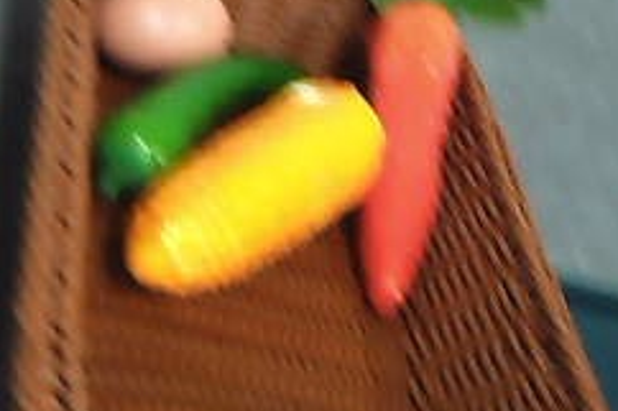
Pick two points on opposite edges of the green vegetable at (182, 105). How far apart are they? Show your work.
Physical size ~ 2.8 cm
Opposite edges: (164, 79), (205, 137)
Size in the image = sqrt((205 - 164)**2 + (137 - 79)**2) = 71 px
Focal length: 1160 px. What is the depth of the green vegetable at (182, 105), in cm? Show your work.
Depth = focal length * physical size / size in the image = 1160 * 2.8 / 71 = 45.7 cm
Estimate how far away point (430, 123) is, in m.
0.48
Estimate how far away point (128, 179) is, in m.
0.40
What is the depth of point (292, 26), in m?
0.53
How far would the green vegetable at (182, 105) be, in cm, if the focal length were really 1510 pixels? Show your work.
Depth = focal length * physical size / size in the image = 1510 * 2.8 / 71 = 59.5 cm
